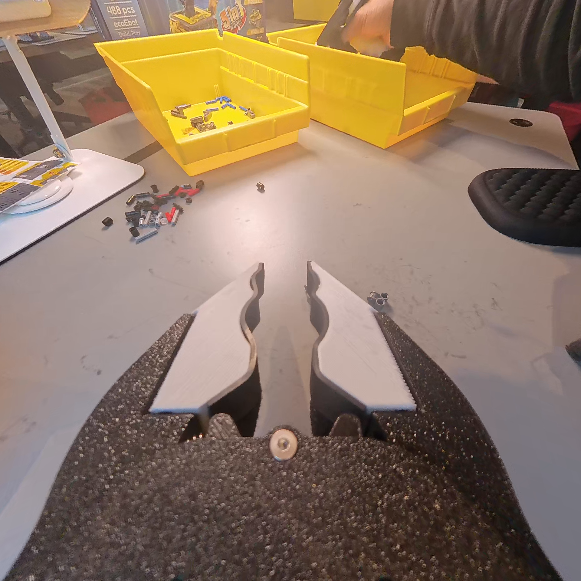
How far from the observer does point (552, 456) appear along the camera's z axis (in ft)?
0.483

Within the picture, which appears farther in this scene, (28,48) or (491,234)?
(28,48)

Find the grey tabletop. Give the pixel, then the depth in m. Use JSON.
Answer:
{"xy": [314, 201], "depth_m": 0.304}

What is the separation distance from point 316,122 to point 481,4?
24.2cm

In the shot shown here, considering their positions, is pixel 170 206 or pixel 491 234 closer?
pixel 491 234

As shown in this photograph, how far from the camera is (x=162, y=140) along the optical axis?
0.355 m

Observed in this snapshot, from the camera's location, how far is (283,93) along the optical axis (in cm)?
38.3

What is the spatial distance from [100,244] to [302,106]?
320 mm

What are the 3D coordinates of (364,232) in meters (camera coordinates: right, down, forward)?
(0.082, -0.065, 0.270)

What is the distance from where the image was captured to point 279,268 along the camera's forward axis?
0.239 meters

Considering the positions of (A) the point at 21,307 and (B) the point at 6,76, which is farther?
(B) the point at 6,76

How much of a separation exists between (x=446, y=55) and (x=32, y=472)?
60.6 cm

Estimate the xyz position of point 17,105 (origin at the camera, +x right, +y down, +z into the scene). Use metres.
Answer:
(-1.493, -1.011, 1.331)

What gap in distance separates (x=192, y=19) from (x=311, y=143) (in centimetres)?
33.7

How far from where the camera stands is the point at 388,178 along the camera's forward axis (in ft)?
1.098

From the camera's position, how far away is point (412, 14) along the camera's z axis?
34.1 cm

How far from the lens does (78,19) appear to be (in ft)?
0.842

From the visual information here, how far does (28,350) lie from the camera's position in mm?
190
